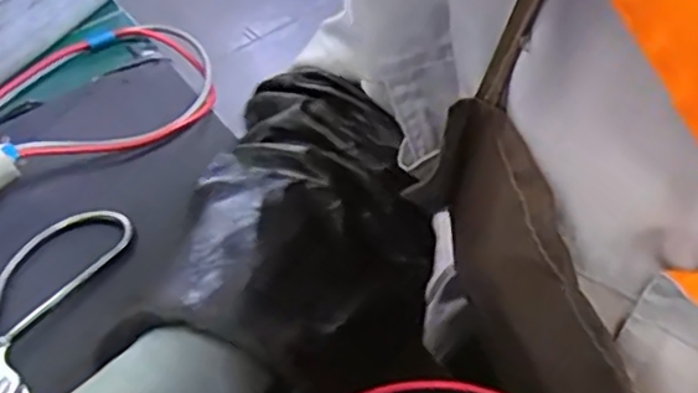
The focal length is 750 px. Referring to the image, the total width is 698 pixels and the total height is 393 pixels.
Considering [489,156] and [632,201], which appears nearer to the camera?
[632,201]

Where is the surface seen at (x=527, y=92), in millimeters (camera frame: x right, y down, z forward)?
(51, -30, 216)

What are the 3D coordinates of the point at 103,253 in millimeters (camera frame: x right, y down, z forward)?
(-134, 31, 398)

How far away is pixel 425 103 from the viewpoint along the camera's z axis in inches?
11.64

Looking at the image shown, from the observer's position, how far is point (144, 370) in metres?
0.217

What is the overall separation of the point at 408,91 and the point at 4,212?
26.8cm

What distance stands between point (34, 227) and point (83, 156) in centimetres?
5.9

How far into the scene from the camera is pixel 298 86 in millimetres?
350

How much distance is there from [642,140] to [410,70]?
10.1cm

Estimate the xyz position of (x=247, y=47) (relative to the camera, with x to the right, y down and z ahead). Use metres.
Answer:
(-0.230, -0.334, 1.669)

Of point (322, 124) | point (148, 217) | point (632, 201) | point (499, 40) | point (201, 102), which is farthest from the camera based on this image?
point (201, 102)

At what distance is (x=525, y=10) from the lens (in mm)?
215

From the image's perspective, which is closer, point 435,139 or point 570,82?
point 570,82

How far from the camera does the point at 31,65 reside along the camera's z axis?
508mm

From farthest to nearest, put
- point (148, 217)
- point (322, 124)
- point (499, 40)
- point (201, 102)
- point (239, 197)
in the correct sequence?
1. point (201, 102)
2. point (148, 217)
3. point (322, 124)
4. point (239, 197)
5. point (499, 40)

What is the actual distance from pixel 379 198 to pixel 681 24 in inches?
6.52

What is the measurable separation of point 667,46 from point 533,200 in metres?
0.052

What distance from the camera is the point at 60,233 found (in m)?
0.415

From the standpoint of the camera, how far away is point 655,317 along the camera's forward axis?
0.658 feet

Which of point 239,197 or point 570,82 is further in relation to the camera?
point 239,197

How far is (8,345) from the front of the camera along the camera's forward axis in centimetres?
36.6

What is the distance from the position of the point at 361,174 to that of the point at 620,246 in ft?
0.436

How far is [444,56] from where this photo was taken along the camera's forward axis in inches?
11.06
